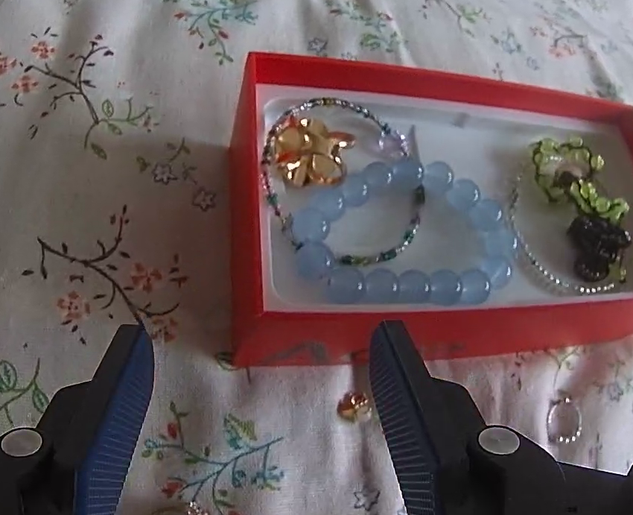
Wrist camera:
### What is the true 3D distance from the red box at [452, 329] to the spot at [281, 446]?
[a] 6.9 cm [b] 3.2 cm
a

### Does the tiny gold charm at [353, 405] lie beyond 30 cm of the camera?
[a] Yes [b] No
b

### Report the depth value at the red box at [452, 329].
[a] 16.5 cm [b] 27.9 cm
a

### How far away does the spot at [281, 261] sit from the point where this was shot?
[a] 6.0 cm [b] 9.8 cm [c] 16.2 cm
c

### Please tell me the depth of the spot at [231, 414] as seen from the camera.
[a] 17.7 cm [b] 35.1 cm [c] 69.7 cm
a

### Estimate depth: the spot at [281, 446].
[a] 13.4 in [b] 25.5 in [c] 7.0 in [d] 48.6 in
c

